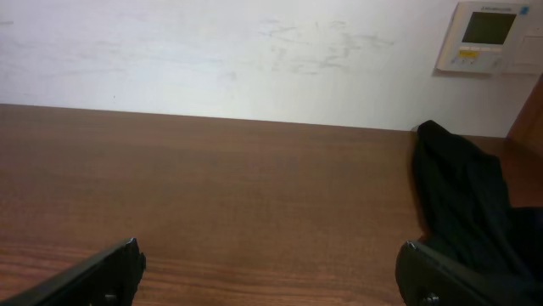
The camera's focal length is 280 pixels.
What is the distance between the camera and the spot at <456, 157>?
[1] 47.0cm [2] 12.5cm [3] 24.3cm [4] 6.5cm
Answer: 1
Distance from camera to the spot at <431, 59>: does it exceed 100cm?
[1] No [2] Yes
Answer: 1
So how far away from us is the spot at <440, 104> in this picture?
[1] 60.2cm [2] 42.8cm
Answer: 1
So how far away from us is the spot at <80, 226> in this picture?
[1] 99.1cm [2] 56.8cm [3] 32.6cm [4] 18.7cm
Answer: 3
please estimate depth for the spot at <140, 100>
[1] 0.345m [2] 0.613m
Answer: 2
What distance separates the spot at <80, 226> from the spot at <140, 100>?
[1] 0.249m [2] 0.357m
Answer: 2
